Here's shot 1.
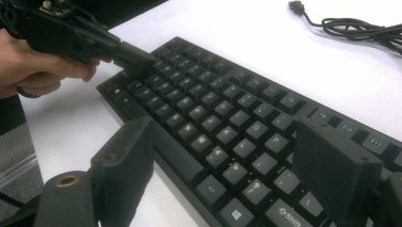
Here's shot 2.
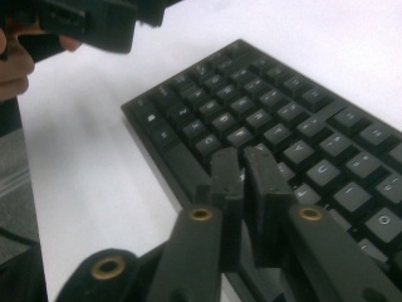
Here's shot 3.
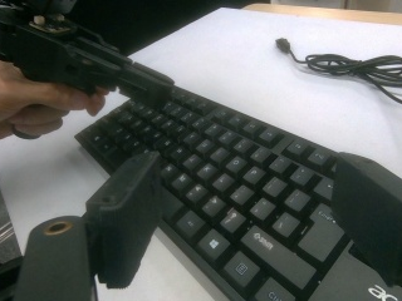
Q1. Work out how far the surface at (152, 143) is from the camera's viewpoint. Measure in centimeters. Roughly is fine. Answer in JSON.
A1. {"value_cm": 26}

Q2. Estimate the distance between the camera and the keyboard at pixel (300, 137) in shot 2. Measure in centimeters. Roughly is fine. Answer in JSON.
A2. {"value_cm": 17}

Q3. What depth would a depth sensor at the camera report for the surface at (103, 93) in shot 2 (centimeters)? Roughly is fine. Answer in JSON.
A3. {"value_cm": 28}

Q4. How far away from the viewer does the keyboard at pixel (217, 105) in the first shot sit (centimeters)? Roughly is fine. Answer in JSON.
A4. {"value_cm": 21}

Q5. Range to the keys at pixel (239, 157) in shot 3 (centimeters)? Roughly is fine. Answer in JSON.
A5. {"value_cm": 22}

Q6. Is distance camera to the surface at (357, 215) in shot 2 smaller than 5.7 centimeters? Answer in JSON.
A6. {"value": false}

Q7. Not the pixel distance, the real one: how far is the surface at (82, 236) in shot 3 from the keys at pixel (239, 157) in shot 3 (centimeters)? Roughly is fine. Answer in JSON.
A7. {"value_cm": 16}

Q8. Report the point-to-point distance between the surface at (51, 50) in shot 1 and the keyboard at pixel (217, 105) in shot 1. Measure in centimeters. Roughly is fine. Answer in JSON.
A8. {"value_cm": 17}

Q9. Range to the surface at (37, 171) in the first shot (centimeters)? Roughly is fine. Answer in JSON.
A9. {"value_cm": 107}

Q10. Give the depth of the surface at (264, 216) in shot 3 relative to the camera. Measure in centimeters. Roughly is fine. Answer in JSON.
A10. {"value_cm": 17}

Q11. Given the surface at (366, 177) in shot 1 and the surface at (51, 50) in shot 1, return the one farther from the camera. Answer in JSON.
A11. {"value": "surface at (51, 50) in shot 1"}

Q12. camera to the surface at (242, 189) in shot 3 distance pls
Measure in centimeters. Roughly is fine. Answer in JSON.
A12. {"value_cm": 19}

